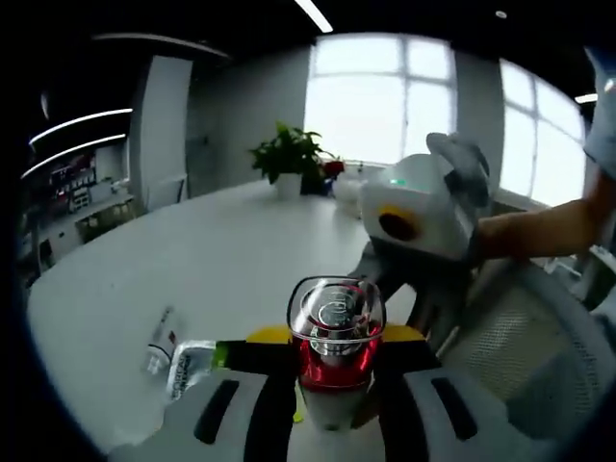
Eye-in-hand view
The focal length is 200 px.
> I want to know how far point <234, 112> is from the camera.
Approximately 208.8 centimetres.
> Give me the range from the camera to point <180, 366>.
I'd estimate 16.0 centimetres.
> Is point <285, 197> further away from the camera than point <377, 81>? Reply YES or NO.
NO
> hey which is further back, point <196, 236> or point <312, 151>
Looks like point <312, 151>.
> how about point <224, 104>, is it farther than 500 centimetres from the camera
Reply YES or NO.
NO
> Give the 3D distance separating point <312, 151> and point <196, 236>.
Estimated: 62.7 centimetres.
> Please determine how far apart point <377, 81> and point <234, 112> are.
roughly 181.6 centimetres
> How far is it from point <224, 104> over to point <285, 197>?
Estimated: 231.2 centimetres.
